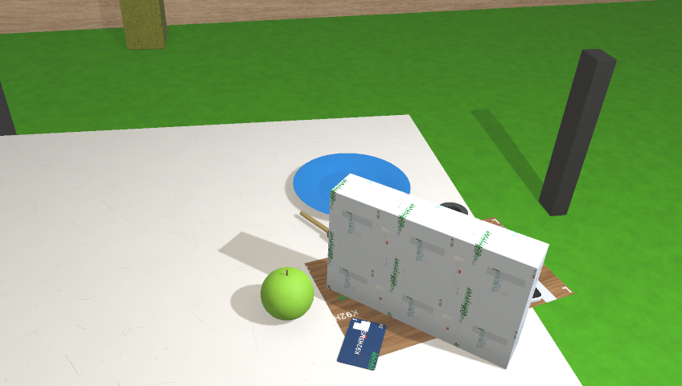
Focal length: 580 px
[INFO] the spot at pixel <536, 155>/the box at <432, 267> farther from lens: The spot at pixel <536, 155>.
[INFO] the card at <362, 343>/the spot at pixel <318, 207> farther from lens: The spot at pixel <318, 207>.
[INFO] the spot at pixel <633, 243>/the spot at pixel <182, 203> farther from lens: The spot at pixel <633, 243>.
